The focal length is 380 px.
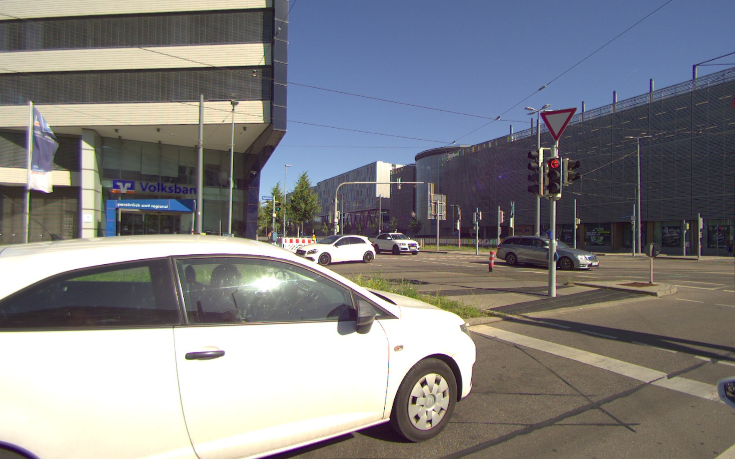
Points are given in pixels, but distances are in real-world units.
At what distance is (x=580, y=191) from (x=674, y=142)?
1503 centimetres

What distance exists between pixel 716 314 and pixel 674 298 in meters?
1.76

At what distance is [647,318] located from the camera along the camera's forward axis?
6648 millimetres

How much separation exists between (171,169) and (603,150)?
7946 cm

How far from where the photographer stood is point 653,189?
5653cm

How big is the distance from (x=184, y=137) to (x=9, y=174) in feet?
39.6

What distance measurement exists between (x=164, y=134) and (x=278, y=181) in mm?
17274

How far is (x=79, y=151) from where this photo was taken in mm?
26518

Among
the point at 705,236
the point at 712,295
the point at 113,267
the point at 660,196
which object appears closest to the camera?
the point at 113,267

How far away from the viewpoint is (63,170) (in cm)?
2808

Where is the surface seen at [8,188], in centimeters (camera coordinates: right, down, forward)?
(-2797, -326, 2914)

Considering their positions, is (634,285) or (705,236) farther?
(705,236)

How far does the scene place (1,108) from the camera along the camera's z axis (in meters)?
26.4

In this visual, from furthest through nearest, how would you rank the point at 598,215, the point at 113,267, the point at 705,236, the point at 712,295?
1. the point at 598,215
2. the point at 705,236
3. the point at 712,295
4. the point at 113,267

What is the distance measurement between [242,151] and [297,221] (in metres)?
7.84

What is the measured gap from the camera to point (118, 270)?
2032 mm

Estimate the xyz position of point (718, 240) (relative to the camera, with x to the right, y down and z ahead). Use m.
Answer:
(46.31, 1.01, 50.13)

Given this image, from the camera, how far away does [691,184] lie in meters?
52.3

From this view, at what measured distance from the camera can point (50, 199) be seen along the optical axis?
96.7 feet

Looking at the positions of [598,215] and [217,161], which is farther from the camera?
[598,215]

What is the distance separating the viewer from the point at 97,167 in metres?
28.4

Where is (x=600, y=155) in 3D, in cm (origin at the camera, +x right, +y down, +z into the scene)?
(4067, -1299, 6670)
